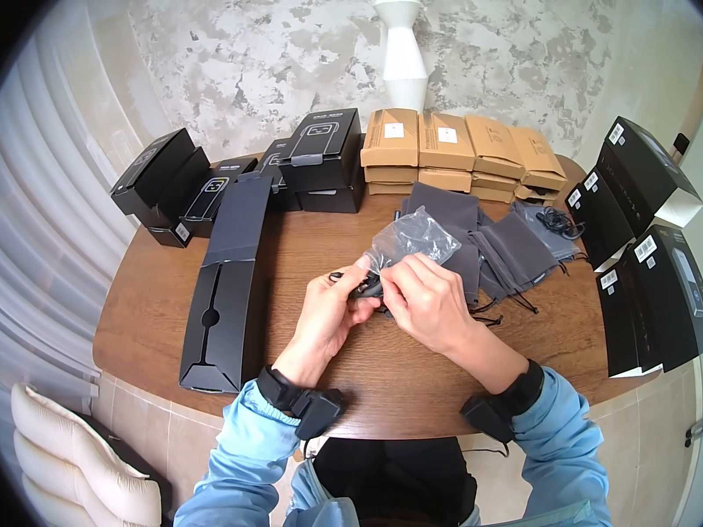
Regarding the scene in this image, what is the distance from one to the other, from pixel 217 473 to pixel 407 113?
1.977 feet

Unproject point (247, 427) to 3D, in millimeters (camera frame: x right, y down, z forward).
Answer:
(-113, 169, 228)

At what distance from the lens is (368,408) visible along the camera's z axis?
0.289 m

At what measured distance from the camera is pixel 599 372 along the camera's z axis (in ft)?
0.800

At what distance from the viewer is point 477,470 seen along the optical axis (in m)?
0.706

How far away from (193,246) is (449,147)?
508 millimetres

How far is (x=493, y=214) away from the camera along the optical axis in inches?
16.73

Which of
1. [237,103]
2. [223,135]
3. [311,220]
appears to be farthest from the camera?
[223,135]

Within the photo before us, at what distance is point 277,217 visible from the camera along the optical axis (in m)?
0.445

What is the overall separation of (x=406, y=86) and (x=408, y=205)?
32.21 inches

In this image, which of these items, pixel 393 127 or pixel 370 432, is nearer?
pixel 370 432

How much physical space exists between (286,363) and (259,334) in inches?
4.36

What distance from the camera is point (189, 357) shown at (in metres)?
0.278

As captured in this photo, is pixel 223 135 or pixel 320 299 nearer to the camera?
pixel 320 299

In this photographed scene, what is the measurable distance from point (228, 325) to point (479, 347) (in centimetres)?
28.5

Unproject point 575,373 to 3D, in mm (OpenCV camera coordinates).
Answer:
(308, 153, 254)

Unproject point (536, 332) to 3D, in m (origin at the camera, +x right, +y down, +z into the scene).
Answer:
(0.257, 0.096, 0.303)

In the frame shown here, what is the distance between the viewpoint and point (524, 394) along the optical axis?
0.681ft

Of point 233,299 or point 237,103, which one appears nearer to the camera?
point 233,299

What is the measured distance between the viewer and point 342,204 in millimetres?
444

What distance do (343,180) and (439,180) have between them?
0.152 meters

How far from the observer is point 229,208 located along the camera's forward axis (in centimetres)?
42.0

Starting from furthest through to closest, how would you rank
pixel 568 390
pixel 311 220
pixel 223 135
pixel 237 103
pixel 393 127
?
pixel 223 135 > pixel 237 103 > pixel 311 220 > pixel 393 127 > pixel 568 390
